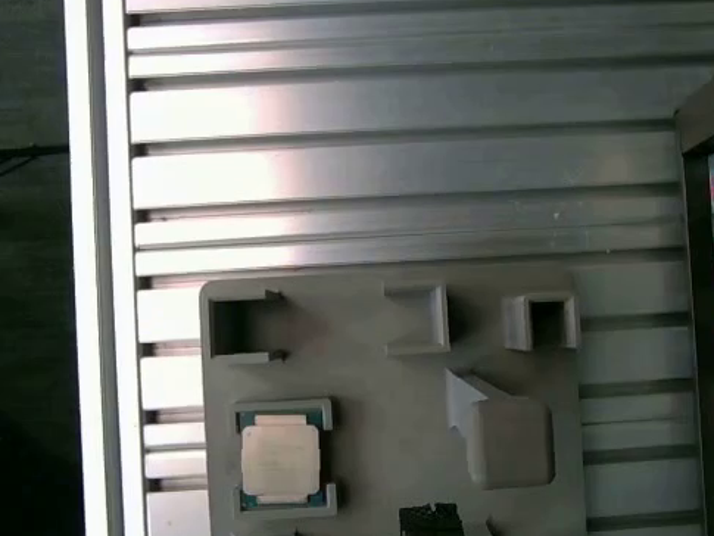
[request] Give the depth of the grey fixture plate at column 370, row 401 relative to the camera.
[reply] Looks like 337 mm.
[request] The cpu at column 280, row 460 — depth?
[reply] 321 mm, roughly.
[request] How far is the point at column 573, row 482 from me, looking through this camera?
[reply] About 327 mm from the camera.
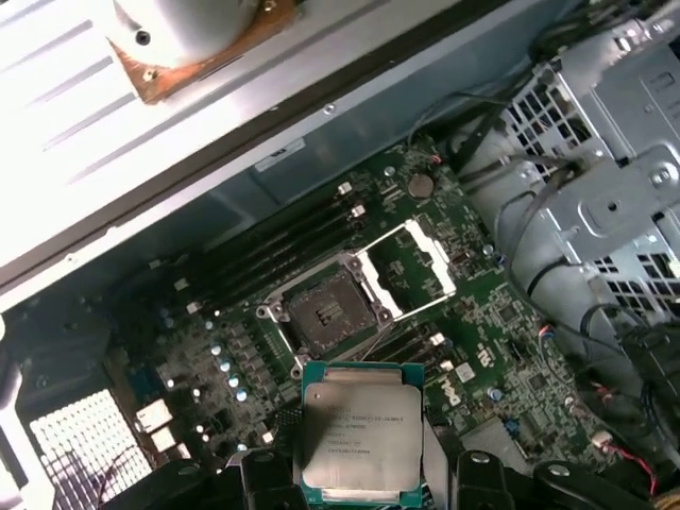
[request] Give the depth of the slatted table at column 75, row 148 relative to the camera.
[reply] Looks like 369 mm.
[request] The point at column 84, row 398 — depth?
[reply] 273 mm, roughly.
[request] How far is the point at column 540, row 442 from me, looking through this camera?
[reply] About 328 mm from the camera.
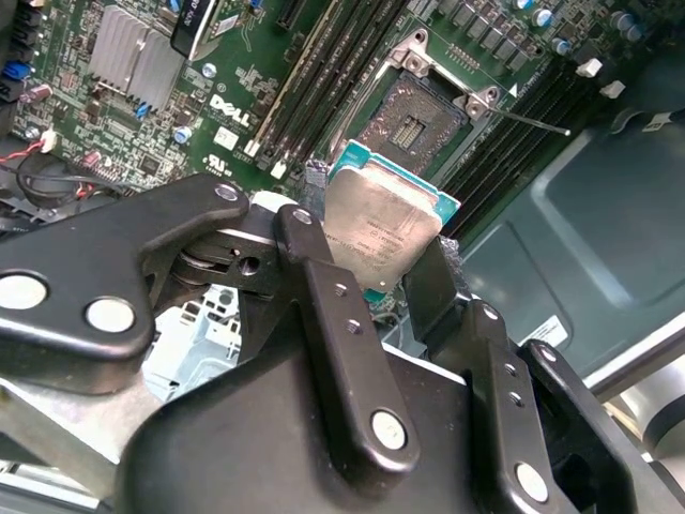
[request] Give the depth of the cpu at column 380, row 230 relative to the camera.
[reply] Looks like 146 mm.
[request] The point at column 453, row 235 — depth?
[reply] 310 mm, roughly.
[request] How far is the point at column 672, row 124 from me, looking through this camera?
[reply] About 213 mm from the camera.
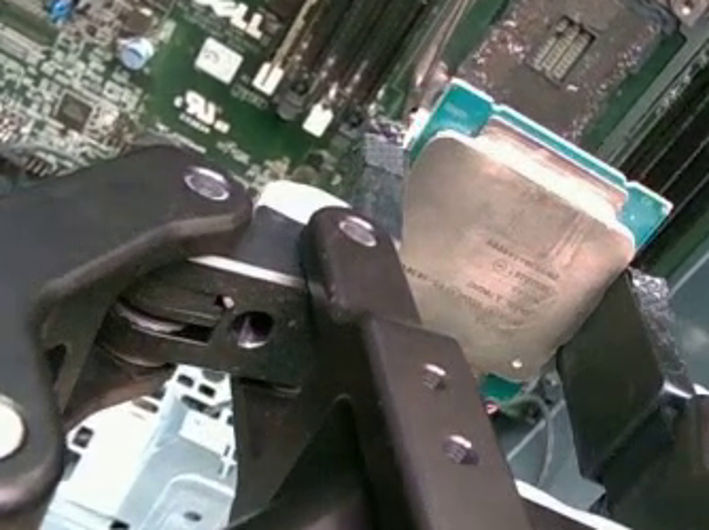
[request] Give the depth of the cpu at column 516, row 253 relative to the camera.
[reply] Looks like 144 mm.
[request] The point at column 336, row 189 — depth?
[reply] 318 mm, roughly.
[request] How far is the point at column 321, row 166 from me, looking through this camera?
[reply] About 314 mm from the camera.
